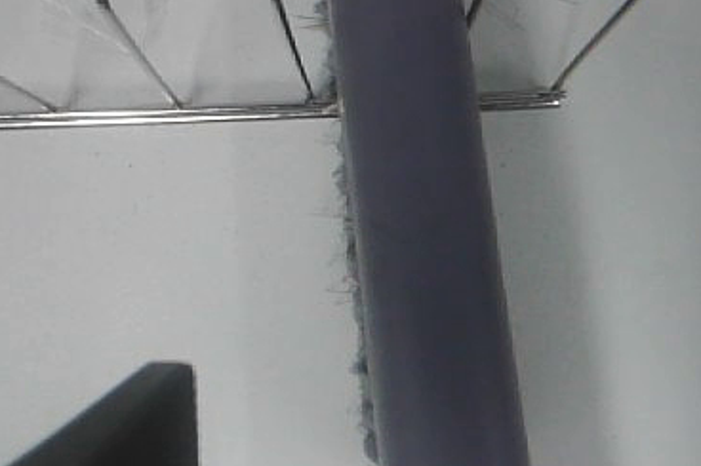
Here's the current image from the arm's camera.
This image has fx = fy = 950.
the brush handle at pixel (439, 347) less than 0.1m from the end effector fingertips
Yes.
